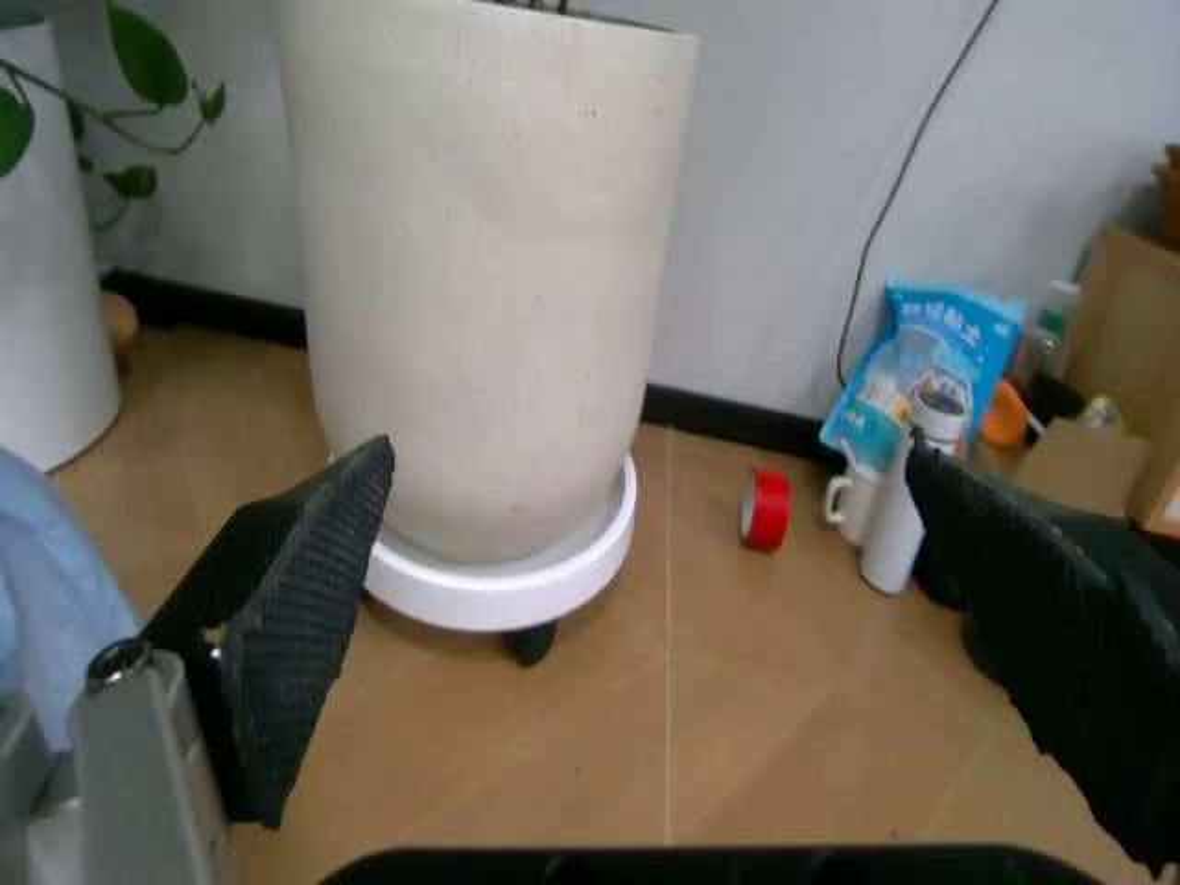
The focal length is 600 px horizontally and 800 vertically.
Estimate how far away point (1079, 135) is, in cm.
88.5
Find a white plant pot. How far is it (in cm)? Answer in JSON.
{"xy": [485, 146], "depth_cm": 45.8}
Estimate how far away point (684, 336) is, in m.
1.075
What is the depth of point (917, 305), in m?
0.937
